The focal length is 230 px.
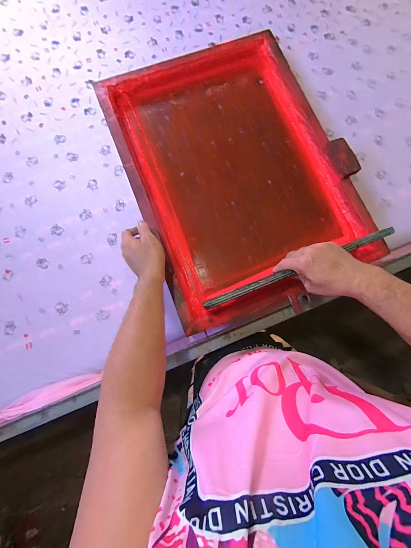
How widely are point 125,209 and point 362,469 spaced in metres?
0.64

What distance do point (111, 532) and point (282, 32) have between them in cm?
117.0

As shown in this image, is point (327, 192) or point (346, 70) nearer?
point (327, 192)

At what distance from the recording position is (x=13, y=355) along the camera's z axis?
54.2cm

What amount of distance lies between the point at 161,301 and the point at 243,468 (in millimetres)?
289

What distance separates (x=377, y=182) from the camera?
2.069 feet

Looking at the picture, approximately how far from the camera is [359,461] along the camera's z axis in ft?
0.67

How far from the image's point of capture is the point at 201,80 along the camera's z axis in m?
0.66

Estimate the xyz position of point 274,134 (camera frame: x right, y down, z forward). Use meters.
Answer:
(0.198, -0.400, 0.645)

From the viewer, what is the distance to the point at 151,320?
1.307ft

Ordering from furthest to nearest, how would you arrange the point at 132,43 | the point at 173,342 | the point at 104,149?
the point at 132,43 → the point at 104,149 → the point at 173,342

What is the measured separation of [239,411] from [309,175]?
1.976ft

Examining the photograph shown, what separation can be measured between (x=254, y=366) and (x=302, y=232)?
15.57 inches

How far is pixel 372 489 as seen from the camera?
18.2 centimetres

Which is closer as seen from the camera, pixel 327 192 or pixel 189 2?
pixel 327 192

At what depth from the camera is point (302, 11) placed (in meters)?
0.74

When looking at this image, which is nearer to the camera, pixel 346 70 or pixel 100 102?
pixel 100 102

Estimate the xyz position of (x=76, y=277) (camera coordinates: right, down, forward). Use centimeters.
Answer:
(-32.5, 0.8, 57.1)

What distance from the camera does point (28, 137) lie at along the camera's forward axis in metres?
0.64

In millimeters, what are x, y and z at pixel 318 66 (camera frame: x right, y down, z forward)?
(350, -642, 699)

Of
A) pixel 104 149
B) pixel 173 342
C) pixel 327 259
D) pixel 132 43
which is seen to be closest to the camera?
pixel 327 259

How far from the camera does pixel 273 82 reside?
0.66 metres

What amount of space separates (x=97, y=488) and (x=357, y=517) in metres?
0.24
